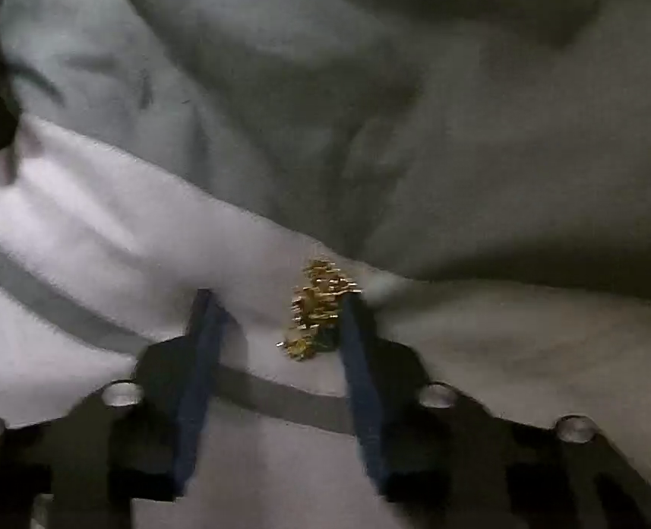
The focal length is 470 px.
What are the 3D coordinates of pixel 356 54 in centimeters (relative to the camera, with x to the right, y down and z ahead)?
(0.9, -5.5, 11.5)

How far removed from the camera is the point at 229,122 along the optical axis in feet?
0.399

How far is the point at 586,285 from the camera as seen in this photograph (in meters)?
0.089

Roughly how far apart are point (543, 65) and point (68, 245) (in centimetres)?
13.3

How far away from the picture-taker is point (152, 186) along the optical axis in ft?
0.405

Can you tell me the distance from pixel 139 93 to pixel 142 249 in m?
0.047

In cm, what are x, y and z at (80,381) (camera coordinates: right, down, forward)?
(-6.2, 3.3, 10.8)

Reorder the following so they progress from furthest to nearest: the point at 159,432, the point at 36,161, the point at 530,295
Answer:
the point at 36,161 > the point at 530,295 > the point at 159,432

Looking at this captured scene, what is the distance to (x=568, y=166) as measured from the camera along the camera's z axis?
0.289ft

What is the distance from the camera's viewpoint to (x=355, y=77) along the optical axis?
116mm

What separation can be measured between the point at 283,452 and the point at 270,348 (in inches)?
1.01

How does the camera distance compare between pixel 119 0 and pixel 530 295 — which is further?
pixel 119 0

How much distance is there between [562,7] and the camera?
93 millimetres

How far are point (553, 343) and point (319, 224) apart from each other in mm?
65

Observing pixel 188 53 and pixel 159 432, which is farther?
pixel 188 53

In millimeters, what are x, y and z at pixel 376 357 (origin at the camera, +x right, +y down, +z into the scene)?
(10, 19, 94)

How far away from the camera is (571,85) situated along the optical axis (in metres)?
0.091

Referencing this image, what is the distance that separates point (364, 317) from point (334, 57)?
0.220 feet

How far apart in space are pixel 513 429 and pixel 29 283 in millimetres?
122

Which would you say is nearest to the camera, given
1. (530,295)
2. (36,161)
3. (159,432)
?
(159,432)

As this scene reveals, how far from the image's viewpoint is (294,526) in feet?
0.304

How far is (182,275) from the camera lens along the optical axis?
122 mm

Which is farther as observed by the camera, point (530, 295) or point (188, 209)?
point (188, 209)
